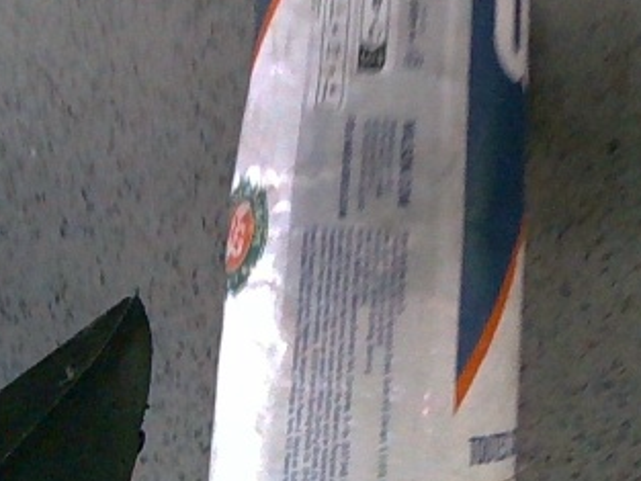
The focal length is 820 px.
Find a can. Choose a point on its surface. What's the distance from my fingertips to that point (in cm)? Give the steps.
Where the fingertips would meet: pixel (472, 327), depth: about 10.0 cm
Can: pixel (363, 436), depth: about 17.7 cm
Forward = object depth - fingertip depth = 17.7 - 10.0 = 7.7 cm
Right of the fingertips: about -1.8 cm
Down from the fingertips: about 4.1 cm
Total distance = sqrt(forward^2 + right^2 + down^2) = sqrt(7.7^2 + (-1.8)^2 + 4.1^2) = 8.9 cm
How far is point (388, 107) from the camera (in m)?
0.19
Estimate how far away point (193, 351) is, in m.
0.26
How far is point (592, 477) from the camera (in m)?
0.23
